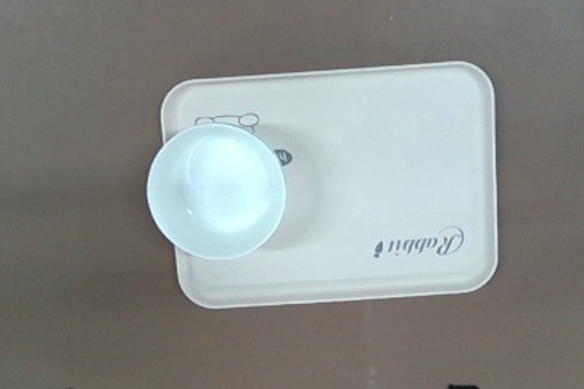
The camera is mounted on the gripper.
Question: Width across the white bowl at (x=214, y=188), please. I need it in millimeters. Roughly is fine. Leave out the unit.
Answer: 120

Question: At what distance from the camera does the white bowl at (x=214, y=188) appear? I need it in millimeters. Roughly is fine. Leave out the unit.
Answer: 574

